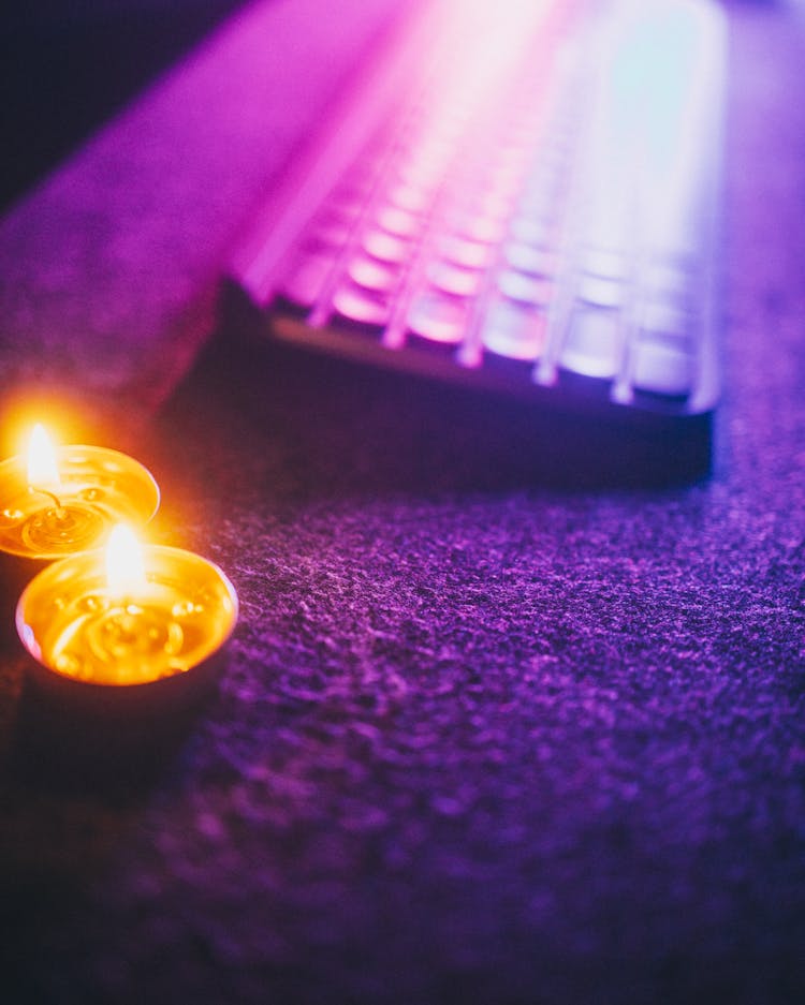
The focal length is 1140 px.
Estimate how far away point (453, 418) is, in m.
0.265
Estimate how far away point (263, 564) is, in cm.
21.6
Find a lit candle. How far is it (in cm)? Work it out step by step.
Position in the image: (126, 612)
Edge pixels: (16, 621), (235, 604)
Apparent span = √((235 − 16)² + (621 − 604)²) = 220 px
Real span ≈ 3.6 cm
Depth = focal length × real span ÷ apparent span = 1140 × 3.6 ÷ 220 = 18.7 cm
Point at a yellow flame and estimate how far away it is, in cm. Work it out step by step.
Position in the image: (125, 563)
Edge pixels: (122, 523), (126, 597)
Apparent span = √((126 − 122)² + (597 − 523)²) = 74 px
Real span ≈ 1.2 cm
Depth = focal length × real span ÷ apparent span = 1140 × 1.2 ÷ 74 = 18.5 cm
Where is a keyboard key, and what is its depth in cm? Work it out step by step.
Position in the image: (593, 343)
Edge pixels: (588, 375), (598, 310)
Apparent span = √((598 − 588)² + (375 − 310)²) = 66 px
Real span ≈ 1.6 cm
Depth = focal length × real span ÷ apparent span = 1140 × 1.6 ÷ 66 = 27.6 cm
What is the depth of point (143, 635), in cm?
18.9
